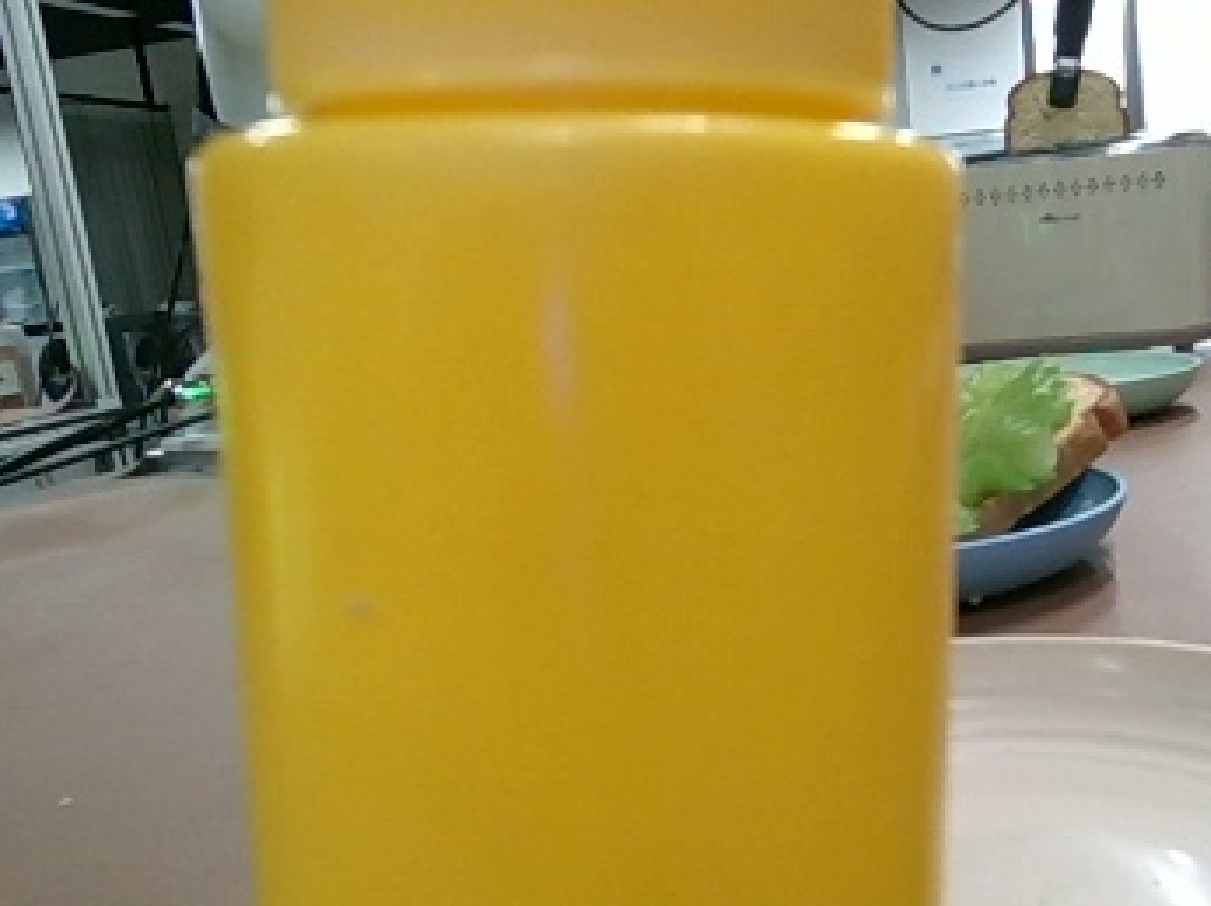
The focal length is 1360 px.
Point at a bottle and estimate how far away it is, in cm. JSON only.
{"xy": [572, 592], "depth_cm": 7.2}
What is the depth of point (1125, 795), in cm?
28.7
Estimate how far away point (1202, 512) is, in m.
0.57
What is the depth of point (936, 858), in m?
0.09
